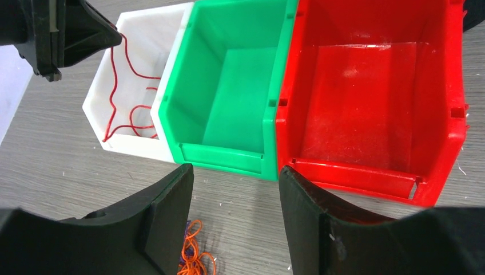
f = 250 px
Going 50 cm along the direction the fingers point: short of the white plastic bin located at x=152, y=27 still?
no
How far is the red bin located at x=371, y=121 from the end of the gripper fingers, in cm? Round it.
17
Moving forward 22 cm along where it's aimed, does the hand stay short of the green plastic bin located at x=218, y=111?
no
